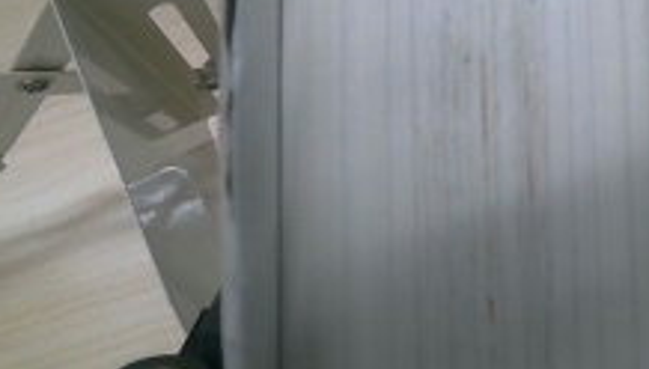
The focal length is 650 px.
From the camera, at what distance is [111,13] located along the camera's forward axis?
0.15 metres

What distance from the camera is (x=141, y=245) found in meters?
0.27

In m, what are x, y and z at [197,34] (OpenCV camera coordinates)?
(-0.033, -0.040, 0.178)

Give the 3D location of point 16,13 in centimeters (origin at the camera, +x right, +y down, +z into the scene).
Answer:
(-13.1, -7.2, 28.9)

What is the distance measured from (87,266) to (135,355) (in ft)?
0.14

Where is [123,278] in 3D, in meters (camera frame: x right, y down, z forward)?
(-0.083, 0.039, 0.271)

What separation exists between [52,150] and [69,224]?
33 mm

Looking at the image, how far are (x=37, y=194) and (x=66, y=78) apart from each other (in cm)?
11.6

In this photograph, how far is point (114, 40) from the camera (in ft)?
0.51

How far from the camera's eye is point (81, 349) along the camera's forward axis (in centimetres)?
26.6

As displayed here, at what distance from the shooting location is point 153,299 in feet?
0.88

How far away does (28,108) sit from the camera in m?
0.19

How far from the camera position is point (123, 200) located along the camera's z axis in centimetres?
27.5

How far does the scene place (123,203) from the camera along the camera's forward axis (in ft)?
0.90

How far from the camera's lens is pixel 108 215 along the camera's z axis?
0.902 ft
